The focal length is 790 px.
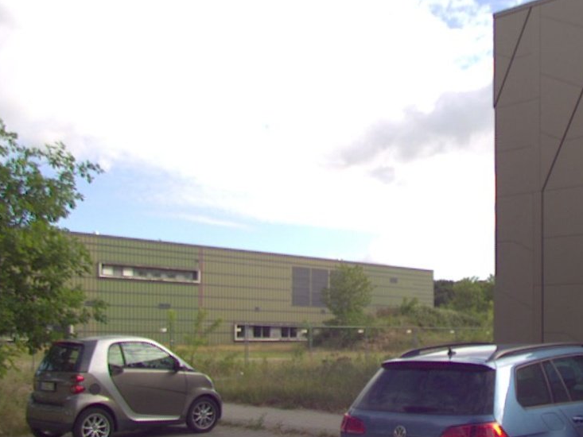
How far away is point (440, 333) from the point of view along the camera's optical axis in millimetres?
77049

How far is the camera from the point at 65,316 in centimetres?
1577

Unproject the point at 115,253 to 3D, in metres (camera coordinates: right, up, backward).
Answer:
(-15.77, -3.29, -74.43)

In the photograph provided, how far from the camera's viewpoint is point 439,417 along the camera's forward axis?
5.39 meters

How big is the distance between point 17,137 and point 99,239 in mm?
60401

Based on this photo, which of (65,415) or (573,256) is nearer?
(65,415)

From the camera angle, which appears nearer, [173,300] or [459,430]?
[459,430]

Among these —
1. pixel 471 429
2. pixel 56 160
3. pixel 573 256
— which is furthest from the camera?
pixel 573 256

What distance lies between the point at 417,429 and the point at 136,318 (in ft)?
235

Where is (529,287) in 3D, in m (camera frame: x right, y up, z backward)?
(6.28, -1.74, -20.35)

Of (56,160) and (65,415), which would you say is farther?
(56,160)

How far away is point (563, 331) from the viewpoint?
19.4 m

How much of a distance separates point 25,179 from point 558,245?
12613mm

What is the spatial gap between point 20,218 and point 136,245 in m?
61.9

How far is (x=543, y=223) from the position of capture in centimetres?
2030

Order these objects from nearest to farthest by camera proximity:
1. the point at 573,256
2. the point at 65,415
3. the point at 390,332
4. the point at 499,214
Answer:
the point at 65,415 < the point at 573,256 < the point at 499,214 < the point at 390,332

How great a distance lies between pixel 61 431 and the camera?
11.1 m

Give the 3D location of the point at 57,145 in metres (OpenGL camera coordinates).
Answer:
(-4.06, 1.20, -14.75)

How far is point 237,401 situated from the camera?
17.0 meters

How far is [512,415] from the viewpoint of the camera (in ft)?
17.6

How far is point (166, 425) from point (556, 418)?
7590 millimetres

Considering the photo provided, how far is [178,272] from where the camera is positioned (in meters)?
78.5

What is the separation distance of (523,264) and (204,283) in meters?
62.0
